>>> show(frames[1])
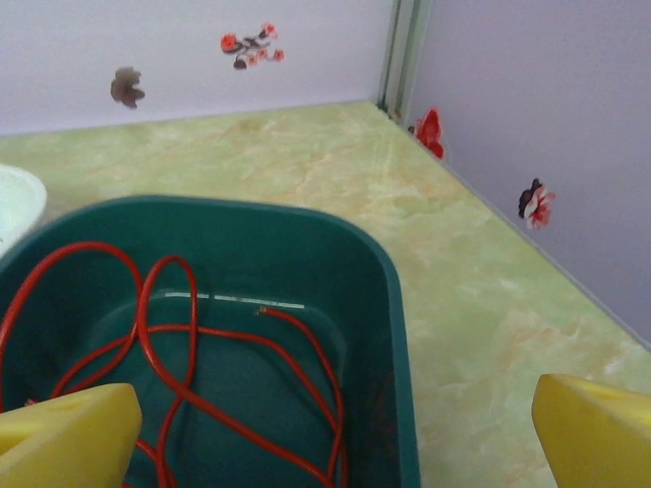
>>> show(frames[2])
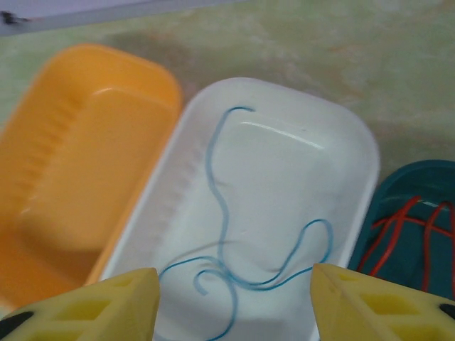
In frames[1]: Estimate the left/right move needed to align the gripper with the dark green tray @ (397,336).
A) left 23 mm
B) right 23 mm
B)
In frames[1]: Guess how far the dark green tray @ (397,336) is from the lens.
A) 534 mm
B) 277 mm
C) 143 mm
C)
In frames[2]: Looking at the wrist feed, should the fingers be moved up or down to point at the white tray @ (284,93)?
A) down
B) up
B)
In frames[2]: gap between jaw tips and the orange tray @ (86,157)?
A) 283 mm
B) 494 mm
A)
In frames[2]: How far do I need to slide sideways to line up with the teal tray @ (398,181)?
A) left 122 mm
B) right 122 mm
B)
